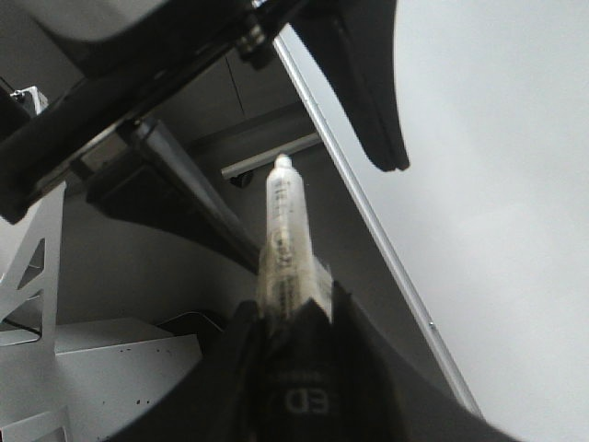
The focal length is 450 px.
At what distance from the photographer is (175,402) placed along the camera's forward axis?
6.9 centimetres

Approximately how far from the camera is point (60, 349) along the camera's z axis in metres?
0.601

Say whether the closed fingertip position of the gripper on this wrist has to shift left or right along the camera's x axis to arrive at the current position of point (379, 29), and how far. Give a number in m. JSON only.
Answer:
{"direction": "right", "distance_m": 0.025}

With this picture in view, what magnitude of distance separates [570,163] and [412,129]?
0.137 meters

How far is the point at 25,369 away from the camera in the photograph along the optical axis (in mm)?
500

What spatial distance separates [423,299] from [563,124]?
18.8cm

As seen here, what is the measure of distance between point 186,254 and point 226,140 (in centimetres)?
34.3

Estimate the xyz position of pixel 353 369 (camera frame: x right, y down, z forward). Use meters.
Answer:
(0.011, 0.028, 0.081)

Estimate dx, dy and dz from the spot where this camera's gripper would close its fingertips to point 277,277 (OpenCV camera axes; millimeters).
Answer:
(-7, -14, 7)

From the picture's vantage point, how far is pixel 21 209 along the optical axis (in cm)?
14.0

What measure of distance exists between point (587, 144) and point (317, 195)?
3.143 ft

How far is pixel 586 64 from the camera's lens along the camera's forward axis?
281 mm

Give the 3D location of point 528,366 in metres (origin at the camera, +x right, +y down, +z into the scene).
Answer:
(0.174, 0.114, 0.335)

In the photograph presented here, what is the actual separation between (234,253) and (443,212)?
269 millimetres

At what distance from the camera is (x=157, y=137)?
0.140m

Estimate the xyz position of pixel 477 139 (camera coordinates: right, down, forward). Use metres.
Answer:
(0.143, -0.054, 0.350)

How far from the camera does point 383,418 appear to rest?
6.5 centimetres

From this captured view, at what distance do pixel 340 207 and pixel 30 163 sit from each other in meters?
1.105

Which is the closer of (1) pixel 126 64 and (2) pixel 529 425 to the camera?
(1) pixel 126 64

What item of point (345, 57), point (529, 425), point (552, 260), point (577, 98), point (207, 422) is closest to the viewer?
point (207, 422)

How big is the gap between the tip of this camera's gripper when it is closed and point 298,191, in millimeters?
67

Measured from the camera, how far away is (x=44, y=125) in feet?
0.421

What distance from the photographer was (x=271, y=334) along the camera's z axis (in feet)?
0.305

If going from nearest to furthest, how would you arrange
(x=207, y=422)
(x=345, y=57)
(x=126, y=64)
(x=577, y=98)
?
(x=207, y=422) < (x=126, y=64) < (x=345, y=57) < (x=577, y=98)

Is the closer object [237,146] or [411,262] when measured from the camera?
[411,262]

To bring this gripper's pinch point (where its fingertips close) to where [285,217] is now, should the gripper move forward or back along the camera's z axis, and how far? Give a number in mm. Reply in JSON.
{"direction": "forward", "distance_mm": 36}

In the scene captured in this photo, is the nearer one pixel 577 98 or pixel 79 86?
pixel 79 86
